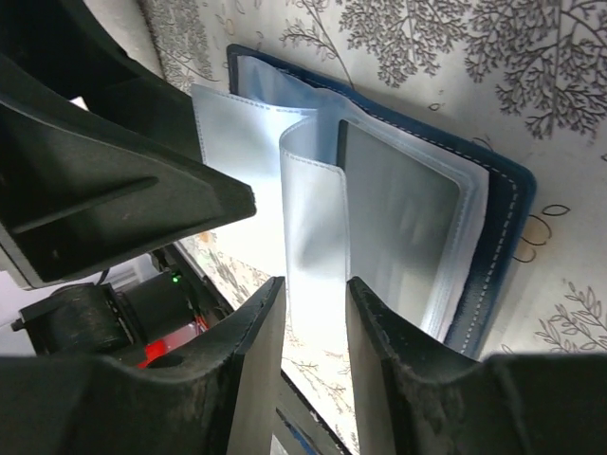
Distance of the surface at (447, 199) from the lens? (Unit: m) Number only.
0.123
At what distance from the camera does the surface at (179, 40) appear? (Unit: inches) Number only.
9.8
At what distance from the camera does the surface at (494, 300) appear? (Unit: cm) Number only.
12.7
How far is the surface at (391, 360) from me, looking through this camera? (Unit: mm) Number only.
71
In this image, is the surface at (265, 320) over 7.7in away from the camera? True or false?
False.
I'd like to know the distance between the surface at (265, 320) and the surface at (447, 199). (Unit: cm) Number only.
6.6
